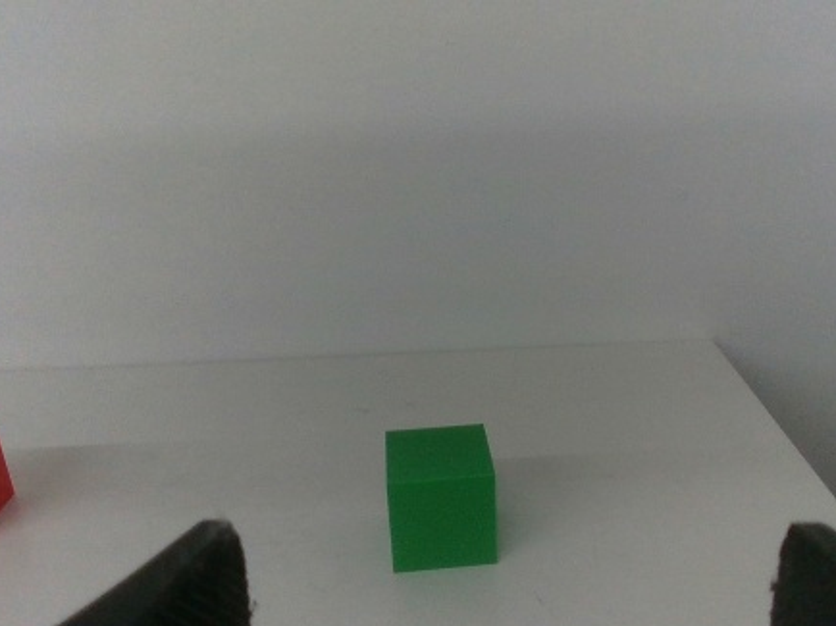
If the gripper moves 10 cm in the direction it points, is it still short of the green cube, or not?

Yep.

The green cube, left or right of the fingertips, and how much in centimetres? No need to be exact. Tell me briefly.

For the green cube: 2 cm to the left.

